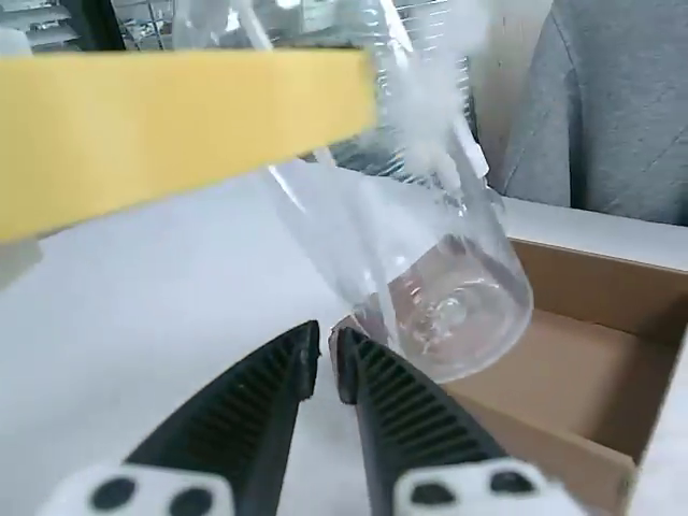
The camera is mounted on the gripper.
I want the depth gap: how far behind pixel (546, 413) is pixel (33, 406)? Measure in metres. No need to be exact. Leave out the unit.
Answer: 0.06
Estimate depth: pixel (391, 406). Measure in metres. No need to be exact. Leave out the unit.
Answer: 0.10
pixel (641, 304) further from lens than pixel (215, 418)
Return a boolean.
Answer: True
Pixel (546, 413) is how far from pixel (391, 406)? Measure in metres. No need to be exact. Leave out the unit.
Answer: 0.22
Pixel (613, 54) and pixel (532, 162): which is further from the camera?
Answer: pixel (532, 162)
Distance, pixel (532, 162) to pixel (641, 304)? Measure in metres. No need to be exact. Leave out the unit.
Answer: 0.26
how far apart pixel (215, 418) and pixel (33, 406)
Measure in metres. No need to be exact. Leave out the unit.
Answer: 0.33
